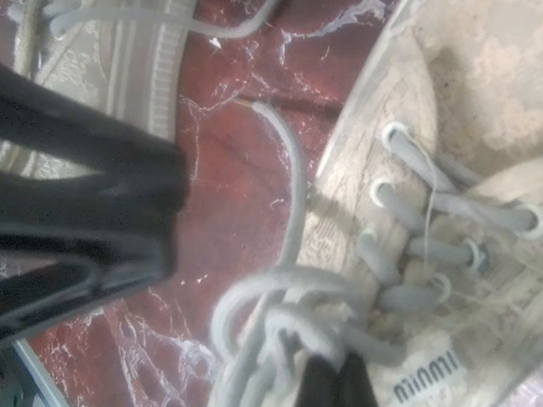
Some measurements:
From this vantage point, how far off is the spot at pixel (438, 387)? Answer in a sentence.
Answer: Its depth is about 0.112 metres.
Give an estimate of the distance between the spot at pixel (495, 285) and the spot at pixel (279, 201). Tell me briefly.
Answer: Somewhere around 0.122 metres.
The spot at pixel (495, 285) — depth? Tell me briefly.
Answer: 0.100 metres.
Camera-to-spot at pixel (303, 240) range? Tell me briefly.
Answer: Around 0.138 metres.
